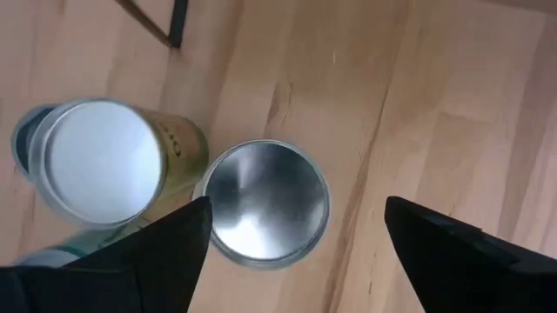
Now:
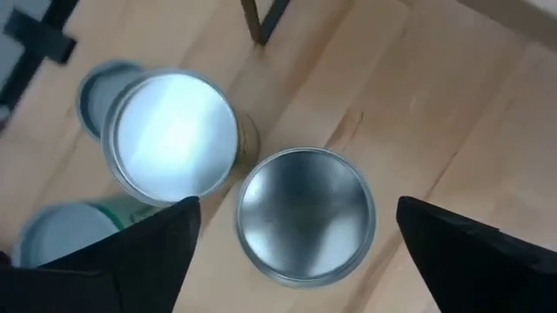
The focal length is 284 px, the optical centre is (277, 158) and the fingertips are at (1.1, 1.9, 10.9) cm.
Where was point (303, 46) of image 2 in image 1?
[215, 37]
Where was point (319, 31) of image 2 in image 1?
[226, 19]
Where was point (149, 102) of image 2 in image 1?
[72, 135]
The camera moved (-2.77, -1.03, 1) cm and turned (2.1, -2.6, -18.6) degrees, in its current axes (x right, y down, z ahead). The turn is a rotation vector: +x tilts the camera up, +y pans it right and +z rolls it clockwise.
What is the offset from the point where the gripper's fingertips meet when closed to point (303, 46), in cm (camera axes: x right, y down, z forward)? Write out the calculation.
In image 1: (215, 37)
Lens distortion: small
Corrected for the turn = (215, 37) rotated by (-2.1, 2.6, 18.6) degrees = (268, 39)
Parallax in x = 268 - 303 = -35 px
Pixels from centre = 268 - 277 = -9 px
Depth = (focal length * move right - pixels from centre * move ahead) / parallax = (284 * (-2.77) - (-9) * 1) / (-35) = (-786.68 - (-9)) / (-35) = -777.68 / (-35) = 22.2 cm
Right of the camera = (x - centre x) * depth / focal length = (303 - 277) * 22.2 / 284 = 2.0 cm
Down from the camera = (y - centre y) * depth / focal length = (46 - 158) * 22.2 / 284 = -8.8 cm
From the fingertips = (right, down, depth) - fingertips = (2.0, -8.8, 22.2) - (1.1, 1.9, 10.9) = (0.9, -10.7, 11.3) cm
If I closed now, would that point be between the fingertips? no
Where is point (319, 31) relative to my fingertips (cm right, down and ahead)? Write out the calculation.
In image 1: (226, 19)
Lens distortion: small
Corrected for the turn = (226, 19) rotated by (-2.1, 2.6, 18.6) degrees = (284, 25)
Parallax in x = 284 - 319 = -35 px
Pixels from centre = 284 - 277 = 7 px
Depth = (focal length * move right - pixels from centre * move ahead) / parallax = (284 * (-2.77) - 7 * 1) / (-35) = (-786.68 - 7) / (-35) = -793.68 / (-35) = 22.7 cm
Right of the camera = (x - centre x) * depth / focal length = (319 - 277) * 22.7 / 284 = 3.4 cm
Down from the camera = (y - centre y) * depth / focal length = (31 - 158) * 22.7 / 284 = -10.2 cm
From the fingertips = (right, down, depth) - fingertips = (3.4, -10.2, 22.7) - (1.1, 1.9, 10.9) = (2.3, -12.1, 11.8) cm
If I closed now, would that point be between the fingertips? no
